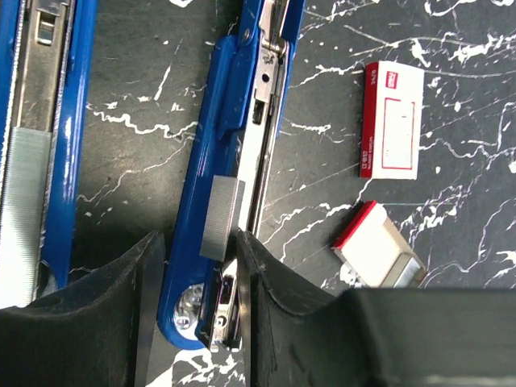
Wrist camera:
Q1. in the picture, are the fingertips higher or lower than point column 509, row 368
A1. The fingertips are higher in the picture.

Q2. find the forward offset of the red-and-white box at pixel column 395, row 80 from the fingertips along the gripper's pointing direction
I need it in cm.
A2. Estimated 10.2 cm.

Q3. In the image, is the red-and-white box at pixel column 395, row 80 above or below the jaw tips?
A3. In the image, the red-and-white box at pixel column 395, row 80 is above the jaw tips.

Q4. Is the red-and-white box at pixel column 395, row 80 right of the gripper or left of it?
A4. Right, no doubt.

